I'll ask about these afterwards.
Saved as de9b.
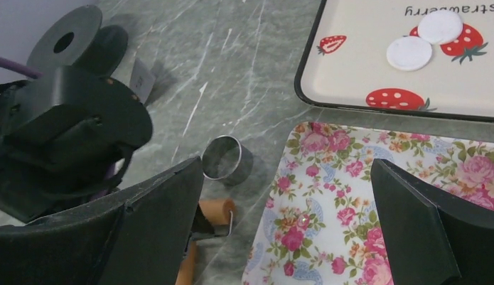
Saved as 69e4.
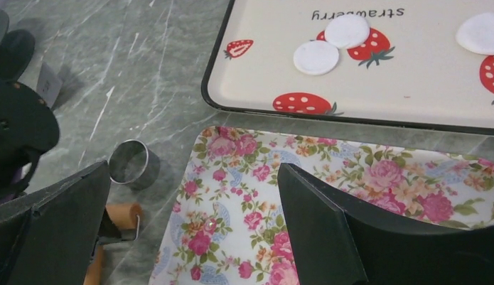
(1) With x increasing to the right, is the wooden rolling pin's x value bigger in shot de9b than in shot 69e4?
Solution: Yes.
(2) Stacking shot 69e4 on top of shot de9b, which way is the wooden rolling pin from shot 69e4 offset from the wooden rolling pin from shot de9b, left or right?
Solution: Left.
